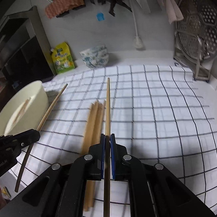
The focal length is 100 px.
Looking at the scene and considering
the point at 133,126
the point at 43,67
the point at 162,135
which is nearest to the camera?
the point at 162,135

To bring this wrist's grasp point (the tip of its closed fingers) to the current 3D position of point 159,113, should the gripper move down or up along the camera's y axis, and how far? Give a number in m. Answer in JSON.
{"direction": "up", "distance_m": 0.033}

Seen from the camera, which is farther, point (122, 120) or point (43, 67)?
point (43, 67)

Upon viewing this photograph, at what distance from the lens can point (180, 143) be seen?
14.6cm

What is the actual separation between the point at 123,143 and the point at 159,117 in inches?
3.73

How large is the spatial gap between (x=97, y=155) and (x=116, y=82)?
0.898 ft

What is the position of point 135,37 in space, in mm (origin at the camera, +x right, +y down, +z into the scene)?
(127, -340, 389)

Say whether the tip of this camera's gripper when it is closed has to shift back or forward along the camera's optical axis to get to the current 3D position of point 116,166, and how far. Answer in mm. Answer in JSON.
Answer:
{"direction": "back", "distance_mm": 59}

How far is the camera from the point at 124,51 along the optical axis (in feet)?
1.483

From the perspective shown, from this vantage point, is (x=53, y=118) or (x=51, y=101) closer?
(x=53, y=118)

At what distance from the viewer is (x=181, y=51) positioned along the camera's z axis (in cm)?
36.1

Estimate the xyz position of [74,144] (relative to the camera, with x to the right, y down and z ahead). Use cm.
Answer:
(-7.0, 7.4, 19.3)

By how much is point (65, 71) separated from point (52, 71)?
0.085m

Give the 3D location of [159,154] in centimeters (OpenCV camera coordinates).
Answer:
(8.7, 7.6, 14.5)

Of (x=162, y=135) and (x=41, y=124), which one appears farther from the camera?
(x=162, y=135)

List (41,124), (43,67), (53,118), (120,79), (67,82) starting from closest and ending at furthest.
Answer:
(41,124) < (53,118) < (120,79) < (67,82) < (43,67)

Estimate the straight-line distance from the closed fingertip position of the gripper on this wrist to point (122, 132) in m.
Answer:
0.072

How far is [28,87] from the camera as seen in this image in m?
0.340

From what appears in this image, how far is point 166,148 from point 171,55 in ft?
1.577

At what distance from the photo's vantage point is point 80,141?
0.644ft

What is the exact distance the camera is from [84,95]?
0.307 meters

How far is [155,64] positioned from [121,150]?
42.0cm

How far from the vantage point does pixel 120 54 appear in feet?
1.525

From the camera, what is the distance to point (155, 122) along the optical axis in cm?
19.1

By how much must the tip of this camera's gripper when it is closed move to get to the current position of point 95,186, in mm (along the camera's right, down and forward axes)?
(-19, 80, 1)

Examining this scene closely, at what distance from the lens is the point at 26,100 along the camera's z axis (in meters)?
0.356

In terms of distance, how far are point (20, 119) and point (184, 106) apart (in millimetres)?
390
